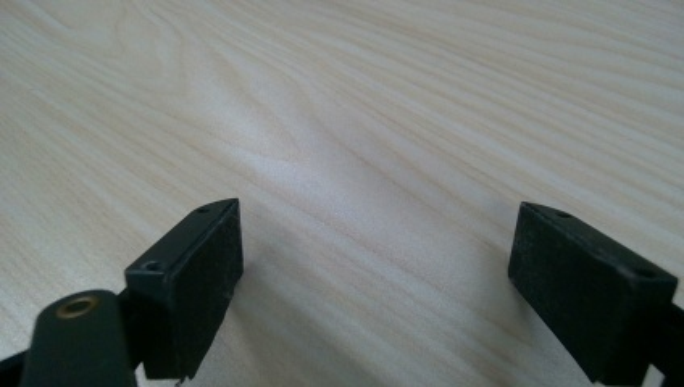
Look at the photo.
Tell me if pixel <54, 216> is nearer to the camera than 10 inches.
Yep
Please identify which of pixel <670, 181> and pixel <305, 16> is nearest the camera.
For pixel <670, 181> versus pixel <305, 16>, closer to the camera is pixel <670, 181>.
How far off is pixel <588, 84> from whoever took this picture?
The depth of pixel <588, 84> is 5.6 inches.
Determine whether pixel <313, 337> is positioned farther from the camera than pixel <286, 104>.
Nope
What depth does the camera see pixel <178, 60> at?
Pixel <178, 60> lies at roughly 5.9 inches from the camera.
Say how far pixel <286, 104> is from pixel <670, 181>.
distance from pixel <286, 104> to pixel <670, 181> is roughly 5.5 inches
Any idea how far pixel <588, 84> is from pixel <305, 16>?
The vector from pixel <588, 84> to pixel <305, 16> has a length of 4.9 inches.
